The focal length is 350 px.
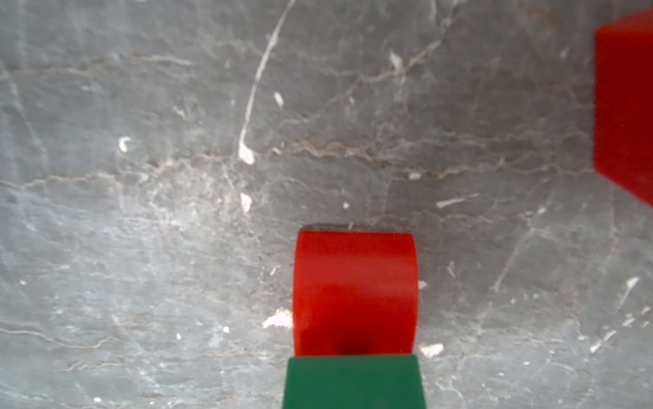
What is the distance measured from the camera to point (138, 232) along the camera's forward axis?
0.10m

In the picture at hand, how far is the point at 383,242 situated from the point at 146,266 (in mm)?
68

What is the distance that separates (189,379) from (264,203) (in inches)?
2.86

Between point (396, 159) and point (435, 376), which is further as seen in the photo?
point (435, 376)

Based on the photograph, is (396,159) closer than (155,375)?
Yes

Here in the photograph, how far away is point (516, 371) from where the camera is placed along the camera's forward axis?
0.382 ft

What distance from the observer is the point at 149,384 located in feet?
0.42

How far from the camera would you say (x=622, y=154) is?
7.1 centimetres

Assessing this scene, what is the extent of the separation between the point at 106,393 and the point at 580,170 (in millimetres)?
166

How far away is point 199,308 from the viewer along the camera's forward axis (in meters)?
0.11

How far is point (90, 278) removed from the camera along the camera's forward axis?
0.11 m

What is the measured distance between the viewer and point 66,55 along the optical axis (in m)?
0.08

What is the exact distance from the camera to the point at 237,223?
97mm

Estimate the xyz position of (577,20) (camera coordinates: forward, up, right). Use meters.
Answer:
(0.071, 0.036, 0.053)

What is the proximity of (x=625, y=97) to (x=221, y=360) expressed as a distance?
0.13m

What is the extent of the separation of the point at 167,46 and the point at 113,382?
0.357 ft

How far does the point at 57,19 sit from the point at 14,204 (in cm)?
4.7

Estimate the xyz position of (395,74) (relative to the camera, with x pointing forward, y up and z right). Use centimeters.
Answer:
(7.9, 2.6, 1.6)

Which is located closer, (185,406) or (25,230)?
(25,230)

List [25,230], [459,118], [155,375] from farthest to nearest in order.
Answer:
[155,375] → [25,230] → [459,118]

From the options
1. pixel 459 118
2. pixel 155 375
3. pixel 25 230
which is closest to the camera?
pixel 459 118

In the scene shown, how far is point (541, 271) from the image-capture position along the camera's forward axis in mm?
98

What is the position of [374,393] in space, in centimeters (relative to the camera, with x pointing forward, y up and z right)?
(7.1, -3.7, 1.0)
